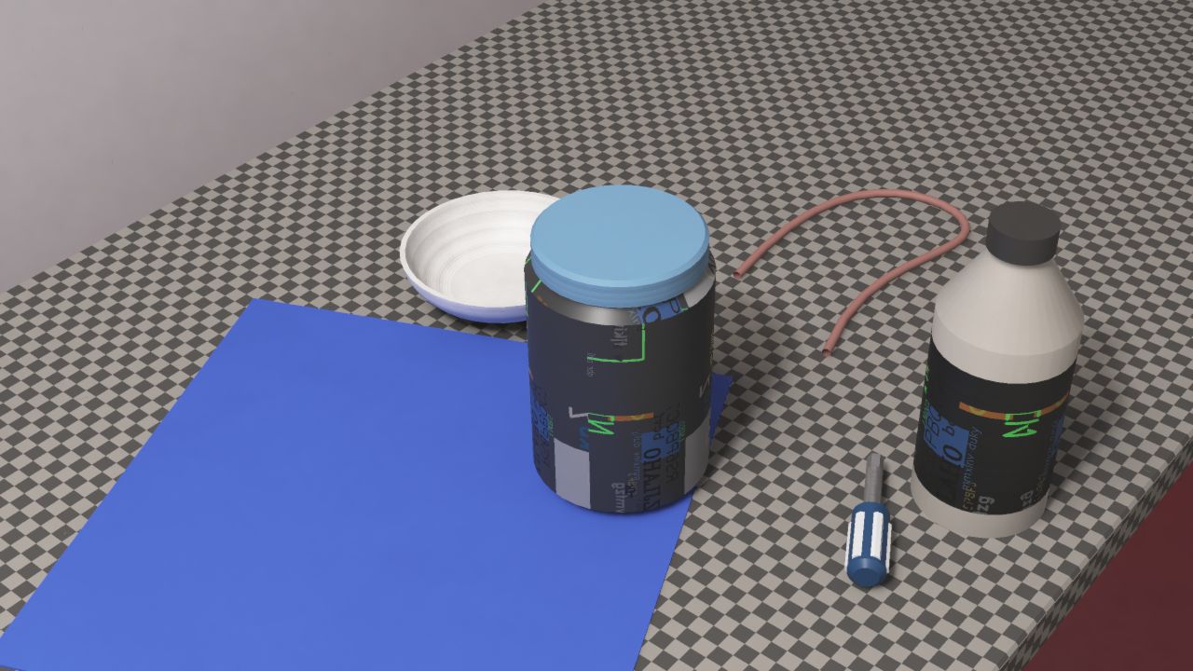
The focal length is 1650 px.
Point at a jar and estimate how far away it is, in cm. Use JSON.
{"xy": [620, 347], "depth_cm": 71.9}
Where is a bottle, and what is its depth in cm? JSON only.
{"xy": [997, 380], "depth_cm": 71.7}
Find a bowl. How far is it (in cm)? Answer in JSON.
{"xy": [474, 253], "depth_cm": 95.3}
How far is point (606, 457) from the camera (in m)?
0.759
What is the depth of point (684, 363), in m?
0.739
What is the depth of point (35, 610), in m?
0.744
